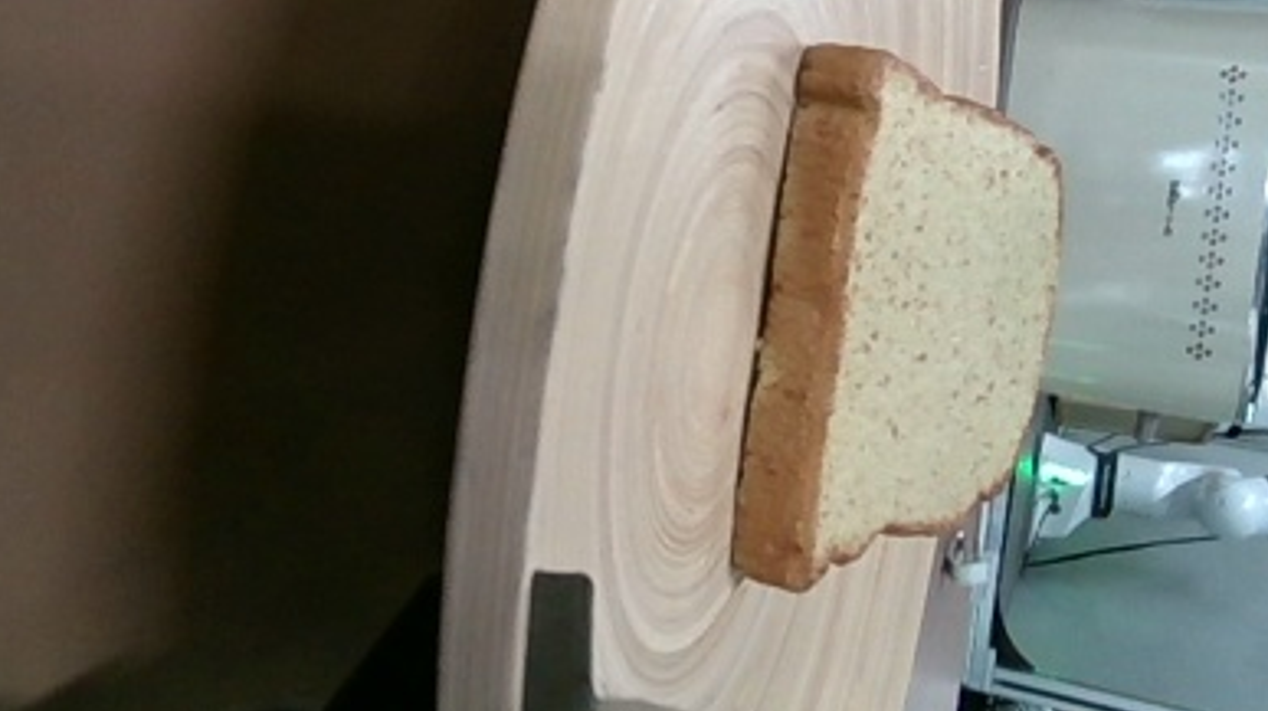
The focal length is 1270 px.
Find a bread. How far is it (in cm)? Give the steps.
Pixel: (922, 204)
Edge pixels: (874, 538), (939, 91)
Apparent span = √((939 − 874)² + (538 − 91)²) = 452 px
Actual span ≈ 9.1 cm
Distance from the camera = focal length × actual span / apparent span = 1270 × 9.1 / 452 = 25.6 cm
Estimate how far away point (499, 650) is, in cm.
11.1
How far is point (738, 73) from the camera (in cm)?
22.0
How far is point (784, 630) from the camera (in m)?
0.269
